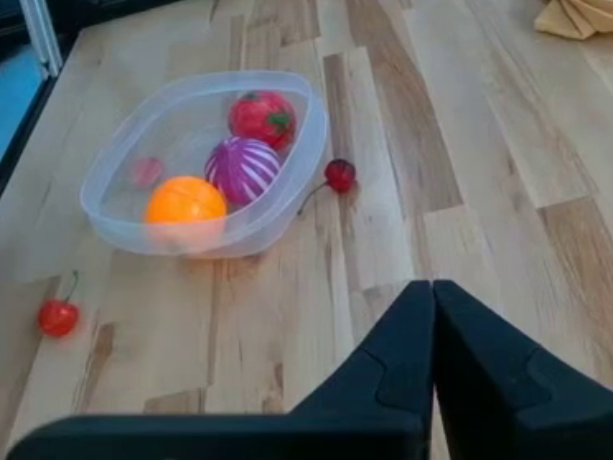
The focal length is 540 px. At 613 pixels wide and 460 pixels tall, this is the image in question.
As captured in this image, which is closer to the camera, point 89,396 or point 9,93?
point 89,396

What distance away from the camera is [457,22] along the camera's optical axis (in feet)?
1.654

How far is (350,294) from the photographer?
344 millimetres

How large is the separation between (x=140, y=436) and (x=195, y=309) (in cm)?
34.6

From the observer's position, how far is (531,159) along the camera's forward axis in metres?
0.368

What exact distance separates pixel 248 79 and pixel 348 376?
0.399 metres

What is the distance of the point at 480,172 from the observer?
375mm

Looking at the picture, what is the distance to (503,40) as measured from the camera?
0.466 m

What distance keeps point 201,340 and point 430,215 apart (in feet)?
0.563

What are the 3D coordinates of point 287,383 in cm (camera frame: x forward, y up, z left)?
(31.9, -8.9, 1.0)

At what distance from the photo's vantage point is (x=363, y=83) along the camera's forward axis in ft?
1.587

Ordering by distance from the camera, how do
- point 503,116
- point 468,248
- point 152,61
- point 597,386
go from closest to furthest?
point 597,386 < point 468,248 < point 503,116 < point 152,61

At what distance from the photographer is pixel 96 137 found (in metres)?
0.548

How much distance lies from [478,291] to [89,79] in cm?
50.9

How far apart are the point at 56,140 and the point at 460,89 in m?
0.396

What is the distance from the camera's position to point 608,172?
33.9cm

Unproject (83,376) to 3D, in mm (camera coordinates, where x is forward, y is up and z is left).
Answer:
(369, -93, 140)

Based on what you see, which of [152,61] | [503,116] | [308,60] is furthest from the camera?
[152,61]

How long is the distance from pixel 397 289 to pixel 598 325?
119mm

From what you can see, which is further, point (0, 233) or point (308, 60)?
point (308, 60)

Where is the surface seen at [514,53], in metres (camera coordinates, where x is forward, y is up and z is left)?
(0.448, 0.156, -0.184)

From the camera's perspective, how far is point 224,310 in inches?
14.45
